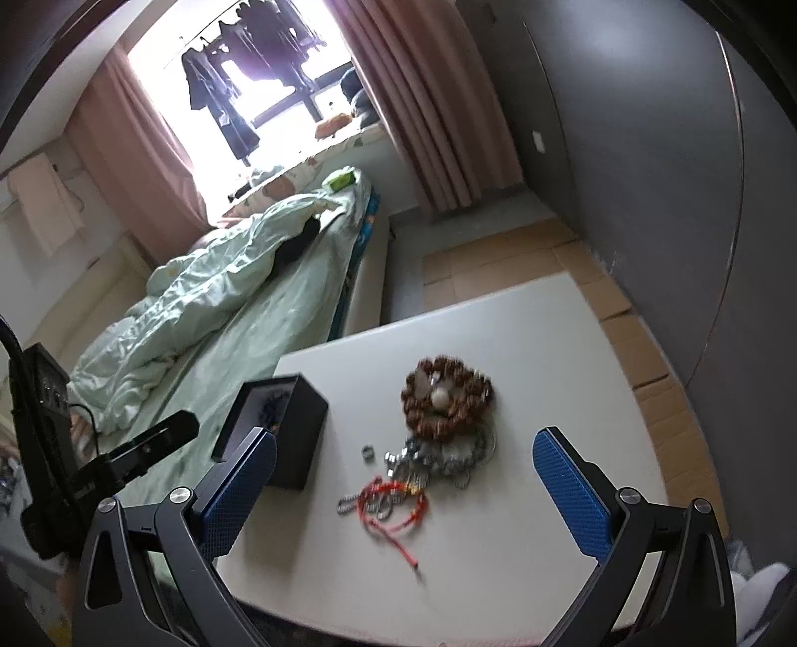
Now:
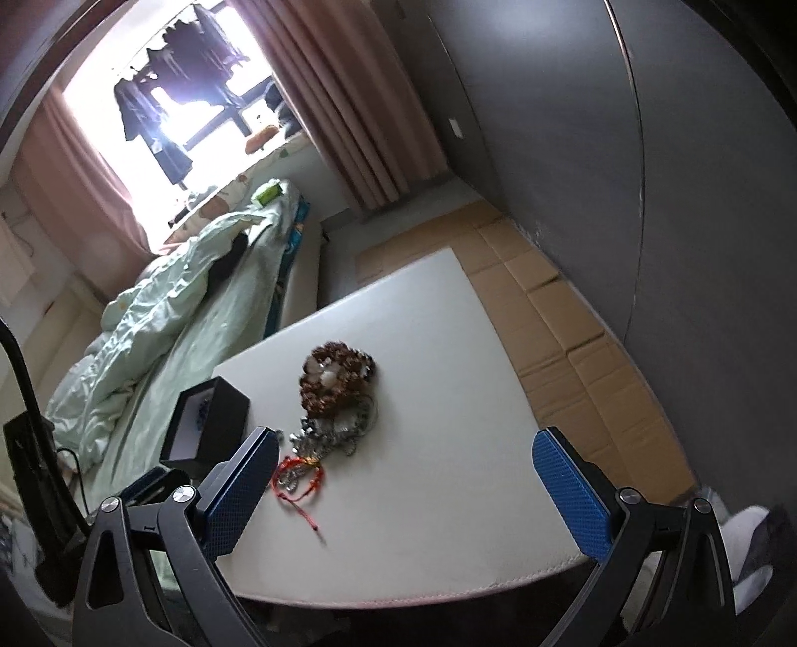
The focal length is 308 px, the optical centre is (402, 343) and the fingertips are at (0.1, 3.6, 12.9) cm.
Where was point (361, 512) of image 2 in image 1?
[472, 552]
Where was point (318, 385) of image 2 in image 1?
[425, 403]
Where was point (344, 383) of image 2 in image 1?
[465, 408]
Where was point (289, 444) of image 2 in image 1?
[382, 465]
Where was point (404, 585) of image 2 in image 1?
[510, 631]
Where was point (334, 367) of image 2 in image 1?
[447, 386]
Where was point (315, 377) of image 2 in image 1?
[422, 393]
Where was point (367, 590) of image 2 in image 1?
[467, 635]
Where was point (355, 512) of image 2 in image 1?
[465, 551]
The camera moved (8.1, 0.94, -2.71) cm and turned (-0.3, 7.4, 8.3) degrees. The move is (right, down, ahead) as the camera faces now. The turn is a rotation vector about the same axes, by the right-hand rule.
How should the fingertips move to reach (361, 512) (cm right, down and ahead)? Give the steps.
In image 1: (472, 552)
Lens distortion: too large to triangulate
Depth by eye ≈ 21.6 cm
Right of the camera ≈ -3.3 cm
Down from the camera ≈ 13.4 cm
From the fingertips = (right, down, depth) − fingertips = (-3.3, 13.4, 21.6) − (0.1, 3.6, 12.9) = (-3.4, 9.8, 8.7) cm
Would the fingertips close on that exact spot? no
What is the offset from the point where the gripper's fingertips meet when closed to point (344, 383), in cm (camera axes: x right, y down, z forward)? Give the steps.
In image 1: (465, 408)
Lens distortion: small
Without the rotation = (465, 408) rotated by (0.3, -7.4, -8.3) degrees = (433, 398)
Parallax in x = 433 − 344 = 89 px
Pixels from centre = 433 − 402 = 31 px
Depth = (focal length × move right − pixels from centre × move ahead) ÷ parallax = (308 × 8.1 − 31 × (-2.71)) ÷ 89 = (2494.8 − (-84.01)) ÷ 89 = 2578.81 ÷ 89 = 29.0 cm
Right of the camera ≈ -5.6 cm
Down from the camera ≈ 3.9 cm
From the fingertips = (right, down, depth) − fingertips = (-5.6, 3.9, 29.0) − (0.1, 3.6, 12.9) = (-5.7, 0.3, 16.1) cm
Would the fingertips close on that exact spot? no
